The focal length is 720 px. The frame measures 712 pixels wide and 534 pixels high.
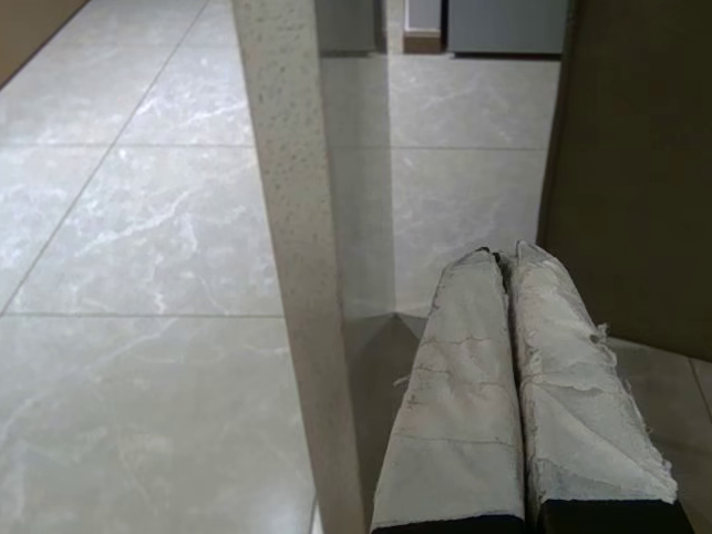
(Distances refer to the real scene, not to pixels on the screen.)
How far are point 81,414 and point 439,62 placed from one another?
139.2cm

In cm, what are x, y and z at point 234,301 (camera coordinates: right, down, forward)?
(-21.4, 6.4, 132.3)

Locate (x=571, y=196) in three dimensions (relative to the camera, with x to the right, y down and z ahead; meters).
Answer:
(0.129, -0.042, 0.423)

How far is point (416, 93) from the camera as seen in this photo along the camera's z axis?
6.314 ft

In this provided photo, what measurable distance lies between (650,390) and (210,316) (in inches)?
29.68

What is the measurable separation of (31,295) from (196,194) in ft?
1.31

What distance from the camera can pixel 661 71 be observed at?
35.8 cm

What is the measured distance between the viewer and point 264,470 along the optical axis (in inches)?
40.63

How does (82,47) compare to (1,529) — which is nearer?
(1,529)

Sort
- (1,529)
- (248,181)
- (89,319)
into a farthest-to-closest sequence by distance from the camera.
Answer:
(248,181) > (89,319) > (1,529)

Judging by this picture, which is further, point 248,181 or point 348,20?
point 248,181

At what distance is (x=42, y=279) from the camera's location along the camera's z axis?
1.40 meters

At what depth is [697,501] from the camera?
37.03 inches

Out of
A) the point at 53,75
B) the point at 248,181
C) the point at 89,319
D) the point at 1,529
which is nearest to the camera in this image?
the point at 1,529

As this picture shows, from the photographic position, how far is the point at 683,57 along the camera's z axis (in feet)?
1.14

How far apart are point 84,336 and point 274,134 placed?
98.0 centimetres

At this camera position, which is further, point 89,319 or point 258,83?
point 89,319

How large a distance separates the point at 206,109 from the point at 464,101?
2.164 feet

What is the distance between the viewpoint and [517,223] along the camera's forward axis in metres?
1.47

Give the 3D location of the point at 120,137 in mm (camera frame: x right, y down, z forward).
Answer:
(-557, -306, 1814)

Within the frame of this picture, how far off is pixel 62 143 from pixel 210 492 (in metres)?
1.11

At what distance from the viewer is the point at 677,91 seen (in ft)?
1.18

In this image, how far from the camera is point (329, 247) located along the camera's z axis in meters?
0.45
